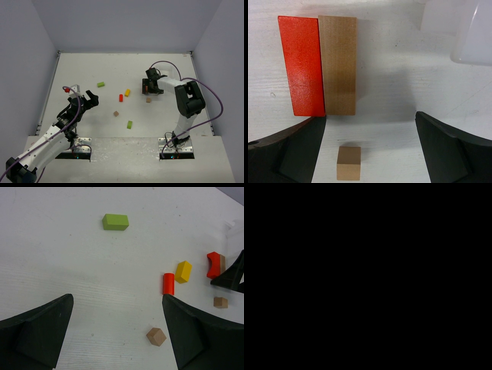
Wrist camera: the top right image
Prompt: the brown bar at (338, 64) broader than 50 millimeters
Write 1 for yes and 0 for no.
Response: 0

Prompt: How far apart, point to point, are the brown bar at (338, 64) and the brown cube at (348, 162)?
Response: 101 millimeters

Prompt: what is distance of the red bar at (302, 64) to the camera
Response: 105 millimeters

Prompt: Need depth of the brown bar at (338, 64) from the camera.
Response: 107 millimeters

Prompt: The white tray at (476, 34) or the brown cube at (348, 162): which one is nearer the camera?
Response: The white tray

